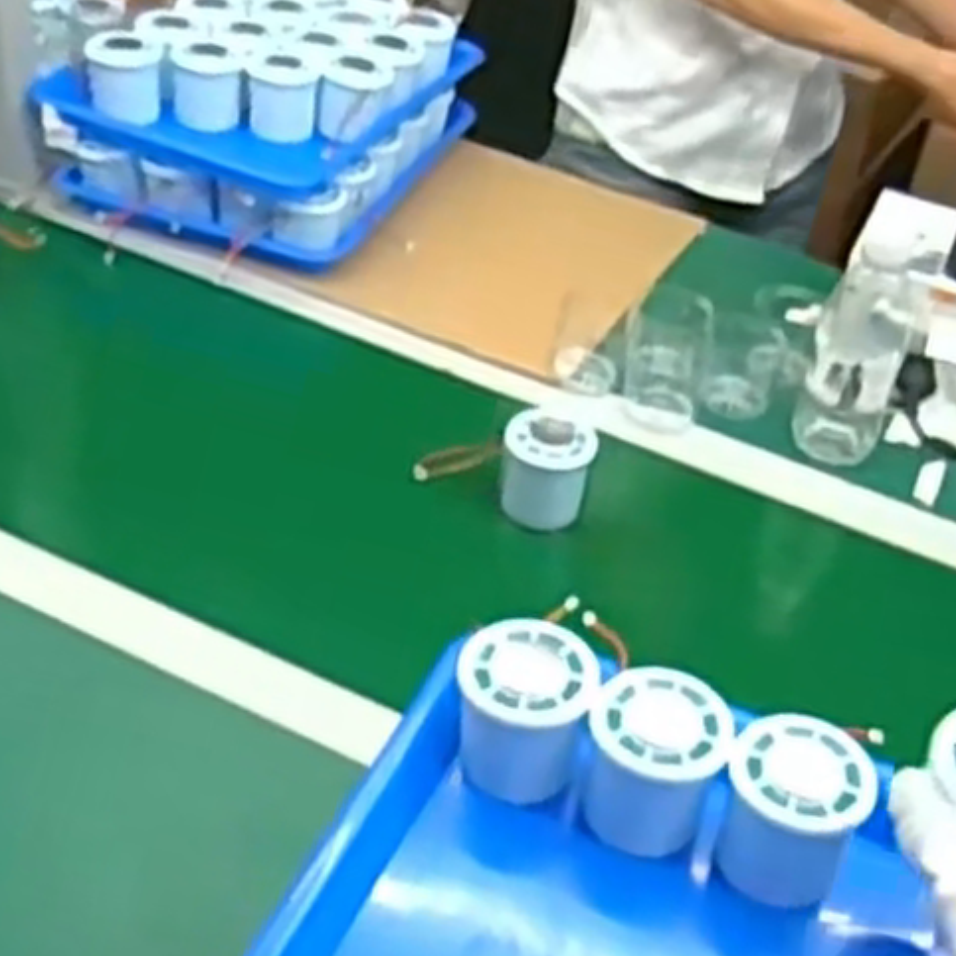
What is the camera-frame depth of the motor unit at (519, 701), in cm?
61.9
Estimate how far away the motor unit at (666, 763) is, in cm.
61.1
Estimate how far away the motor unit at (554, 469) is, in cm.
97.4
